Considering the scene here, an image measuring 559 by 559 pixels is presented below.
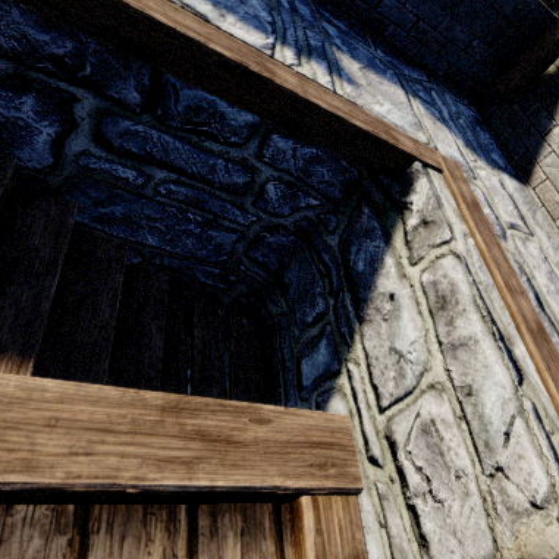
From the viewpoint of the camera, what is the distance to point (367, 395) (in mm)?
2617

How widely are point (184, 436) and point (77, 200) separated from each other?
260cm

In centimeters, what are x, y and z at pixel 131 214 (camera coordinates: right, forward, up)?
(-98, 330, 45)

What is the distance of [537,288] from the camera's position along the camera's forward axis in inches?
99.0

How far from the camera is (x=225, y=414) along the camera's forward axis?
1.02 m

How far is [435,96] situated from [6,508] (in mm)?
3984

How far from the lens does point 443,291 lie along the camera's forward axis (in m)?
2.29

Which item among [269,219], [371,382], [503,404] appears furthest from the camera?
[269,219]

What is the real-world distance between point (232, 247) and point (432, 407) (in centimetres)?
199

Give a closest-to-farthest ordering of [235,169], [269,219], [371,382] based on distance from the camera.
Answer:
1. [371,382]
2. [235,169]
3. [269,219]

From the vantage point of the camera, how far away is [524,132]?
382 centimetres

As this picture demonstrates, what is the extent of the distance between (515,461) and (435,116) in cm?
261

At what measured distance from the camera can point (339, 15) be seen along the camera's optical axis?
368 centimetres

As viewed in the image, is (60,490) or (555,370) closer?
(60,490)

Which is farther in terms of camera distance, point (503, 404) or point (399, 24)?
point (399, 24)

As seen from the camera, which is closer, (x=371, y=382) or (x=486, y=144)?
(x=371, y=382)

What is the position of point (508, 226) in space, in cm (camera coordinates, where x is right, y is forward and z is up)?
(149, 286, 35)

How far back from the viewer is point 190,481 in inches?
35.7

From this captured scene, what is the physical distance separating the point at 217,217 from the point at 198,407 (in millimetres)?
2495

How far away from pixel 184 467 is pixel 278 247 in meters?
2.72

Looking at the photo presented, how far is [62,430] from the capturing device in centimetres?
86

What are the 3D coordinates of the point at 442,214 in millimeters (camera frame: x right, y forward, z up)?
(883, 2416, 352)

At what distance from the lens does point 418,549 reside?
208 cm
